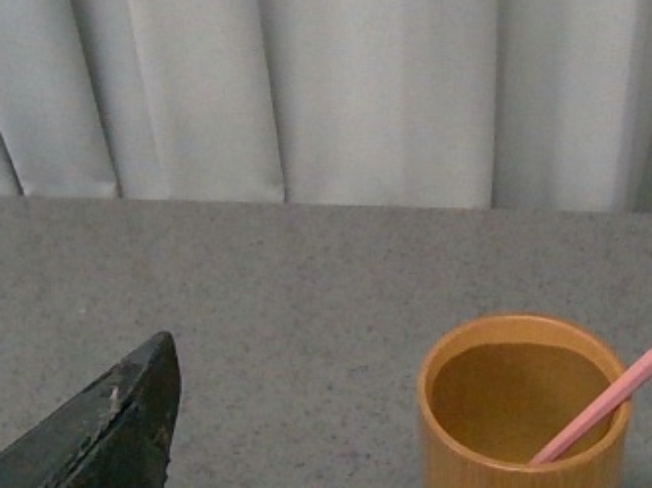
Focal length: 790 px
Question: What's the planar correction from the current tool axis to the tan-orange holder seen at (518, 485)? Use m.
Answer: 0.025 metres to the right / 0.164 metres down

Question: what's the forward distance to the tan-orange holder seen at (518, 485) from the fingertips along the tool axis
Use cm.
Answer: 11.1 centimetres

